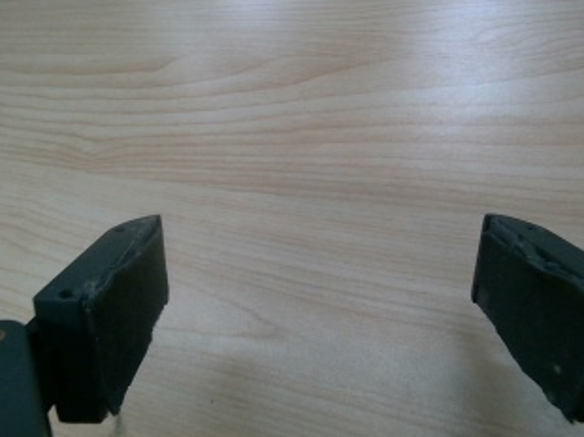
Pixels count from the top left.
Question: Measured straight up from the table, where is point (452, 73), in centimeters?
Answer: It's 0.0 centimetres up.

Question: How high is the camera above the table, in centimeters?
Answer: The camera is at 11.3 centimetres.

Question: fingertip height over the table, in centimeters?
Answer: The tips are 1.9 centimetres up.

